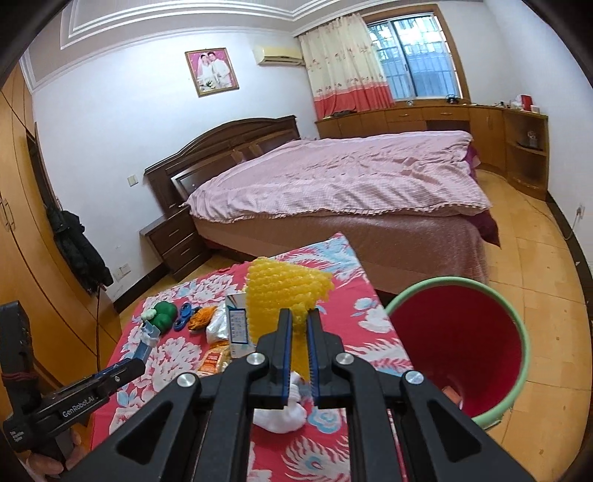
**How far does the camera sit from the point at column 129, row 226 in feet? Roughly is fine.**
5 feet

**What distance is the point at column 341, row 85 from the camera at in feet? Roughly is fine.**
9 feet

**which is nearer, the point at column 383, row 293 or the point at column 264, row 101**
the point at column 383, row 293

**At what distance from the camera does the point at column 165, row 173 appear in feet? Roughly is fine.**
6 feet

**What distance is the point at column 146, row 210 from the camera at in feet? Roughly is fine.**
6 feet

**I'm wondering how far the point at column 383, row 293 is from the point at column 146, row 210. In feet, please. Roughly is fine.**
7 feet

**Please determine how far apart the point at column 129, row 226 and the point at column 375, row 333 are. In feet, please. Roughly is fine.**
7 feet

